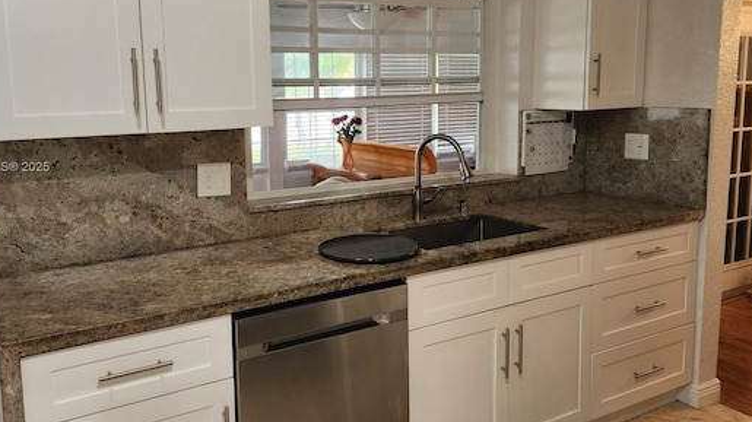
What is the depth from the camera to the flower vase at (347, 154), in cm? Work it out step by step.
Edge pixels: (346, 138), (349, 170)
Real size across the view ≈ 16.2 cm
Size in the image = √((349 − 346)² + (170 − 138)²) = 32 px
Focal length ≈ 590 px
Depth = focal length × real size ÷ size in the image = 590 × 16.2 ÷ 32 = 298.7 cm
